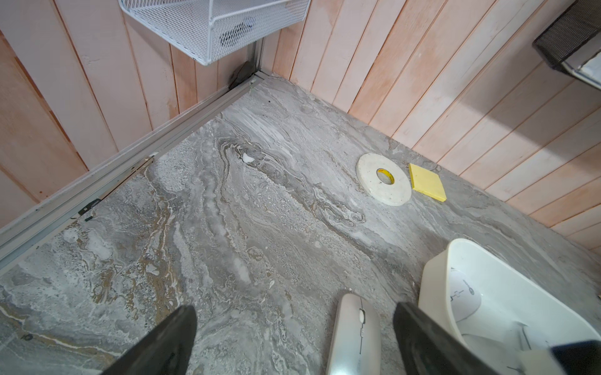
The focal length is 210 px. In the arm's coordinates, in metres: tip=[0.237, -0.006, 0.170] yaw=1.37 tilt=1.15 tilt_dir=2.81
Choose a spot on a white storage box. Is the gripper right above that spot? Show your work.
White storage box: pixel (209, 27)
Spot straight below the gripper: (249, 342)
Gap right in the picture ≈ -0.093 m
Gap up in the picture ≈ 0.237 m
Picture right, in the arm's axes = (cos(yaw), sin(yaw)) = (cos(1.37), sin(1.37)) = (0.199, 0.980)
Picture up, in the arm's axes = (-sin(yaw), cos(yaw)) = (-0.980, 0.199)
Move = gap right · picture right + gap up · picture up = -0.093 · (0.199, 0.980) + 0.237 · (-0.980, 0.199) = (-0.251, -0.044) m
New position = tip + move = (0.237, -0.006) + (-0.251, -0.044) = (-0.014, -0.050) m
Distance to move = √((-0.251)² + (-0.044)²) = 0.255 m
Lined up (within 0.02 m)? 0.255 ≥ 0.02, so no
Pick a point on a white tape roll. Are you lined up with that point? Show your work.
White tape roll: pixel (391, 192)
Spot straight below the gripper: (249, 342)
Gap right in the picture ≈ 0.242 m
Gap up in the picture ≈ 0.232 m
Picture right, in the arm's axes = (cos(yaw), sin(yaw)) = (cos(1.37), sin(1.37)) = (0.199, 0.980)
Picture up, in the arm's axes = (-sin(yaw), cos(yaw)) = (-0.980, 0.199)
Move = gap right · picture right + gap up · picture up = 0.242 · (0.199, 0.980) + 0.232 · (-0.980, 0.199) = (-0.179, 0.283) m
New position = tip + move = (0.237, -0.006) + (-0.179, 0.283) = (0.058, 0.277) m
Distance to move = √((-0.179)² + 0.283²) = 0.335 m
Lined up (within 0.02 m)? 0.335 ≥ 0.02, so no
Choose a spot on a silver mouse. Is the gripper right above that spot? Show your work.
Silver mouse: pixel (355, 348)
Spot straight below the gripper: (249, 342)
Gap right in the picture ≈ 0.108 m
Gap up in the picture ≈ -0.005 m
Picture right, in the arm's axes = (cos(yaw), sin(yaw)) = (cos(1.37), sin(1.37)) = (0.199, 0.980)
Picture up, in the arm's axes = (-sin(yaw), cos(yaw)) = (-0.980, 0.199)
Move = gap right · picture right + gap up · picture up = 0.108 · (0.199, 0.980) + (-0.005) · (-0.980, 0.199) = (0.026, 0.105) m
New position = tip + move = (0.237, -0.006) + (0.026, 0.105) = (0.263, 0.099) m
Distance to move = √(0.026² + 0.105²) = 0.108 m
Lined up (within 0.02 m)? 0.108 ≥ 0.02, so no
